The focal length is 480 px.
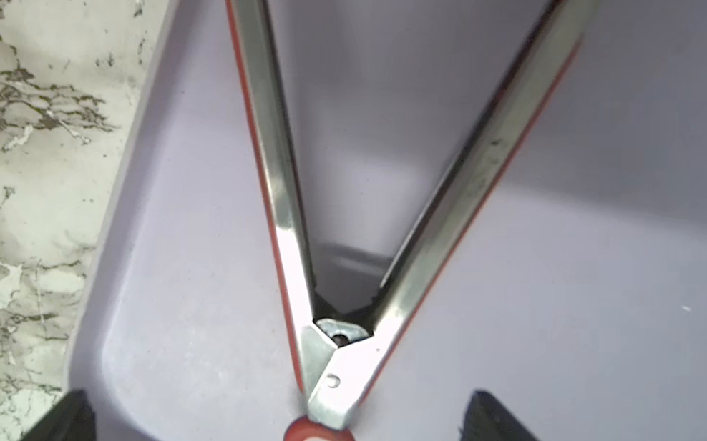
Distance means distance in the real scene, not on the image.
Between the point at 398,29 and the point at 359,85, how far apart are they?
1.9cm

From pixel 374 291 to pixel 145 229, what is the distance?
0.08 meters

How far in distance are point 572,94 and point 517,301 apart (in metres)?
0.06

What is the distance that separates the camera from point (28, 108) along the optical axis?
0.506ft

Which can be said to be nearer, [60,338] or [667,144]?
[667,144]

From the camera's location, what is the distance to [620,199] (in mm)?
147

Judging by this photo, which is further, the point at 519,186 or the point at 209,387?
the point at 209,387

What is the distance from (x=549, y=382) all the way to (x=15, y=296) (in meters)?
0.19

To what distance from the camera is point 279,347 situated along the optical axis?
16.6cm

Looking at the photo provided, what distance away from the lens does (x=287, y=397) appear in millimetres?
171

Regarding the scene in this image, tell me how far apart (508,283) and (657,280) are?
0.04 metres

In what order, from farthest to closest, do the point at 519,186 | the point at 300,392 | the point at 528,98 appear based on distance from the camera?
1. the point at 300,392
2. the point at 519,186
3. the point at 528,98

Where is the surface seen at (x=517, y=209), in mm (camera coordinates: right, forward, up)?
(46, 149, 4)

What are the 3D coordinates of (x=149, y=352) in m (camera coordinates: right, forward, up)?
(-0.074, 0.171, -0.044)

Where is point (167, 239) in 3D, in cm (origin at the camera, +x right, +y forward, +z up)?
(-6.4, 15.9, -0.6)

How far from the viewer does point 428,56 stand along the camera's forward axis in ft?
0.46

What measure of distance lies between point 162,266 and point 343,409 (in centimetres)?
7.4

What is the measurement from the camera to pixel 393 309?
14.7cm

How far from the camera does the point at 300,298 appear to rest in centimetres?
14.4

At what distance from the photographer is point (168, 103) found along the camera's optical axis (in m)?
0.15

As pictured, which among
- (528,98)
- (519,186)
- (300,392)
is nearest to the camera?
(528,98)

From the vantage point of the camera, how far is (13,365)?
0.18 metres

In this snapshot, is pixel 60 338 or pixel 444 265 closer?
pixel 444 265
